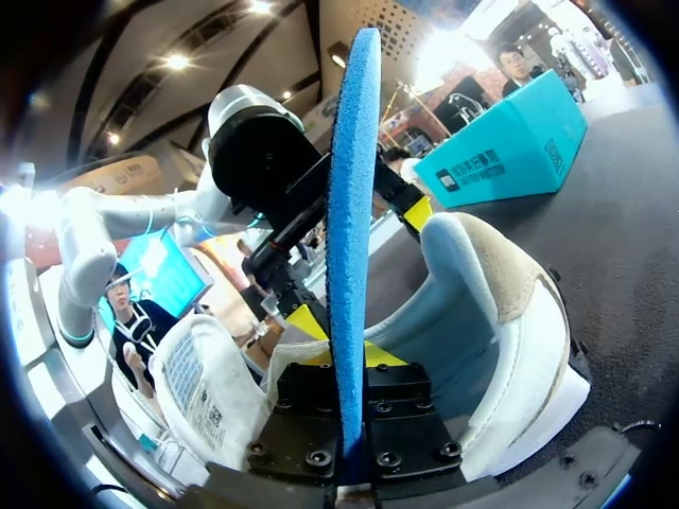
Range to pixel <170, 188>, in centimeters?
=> ~344.9 cm
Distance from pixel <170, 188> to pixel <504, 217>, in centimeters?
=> ~553.1 cm
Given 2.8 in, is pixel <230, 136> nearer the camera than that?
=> no
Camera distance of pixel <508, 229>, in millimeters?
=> ~246 mm
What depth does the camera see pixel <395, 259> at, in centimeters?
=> ~53.1 cm
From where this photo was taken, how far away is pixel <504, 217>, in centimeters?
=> ~27.7 cm
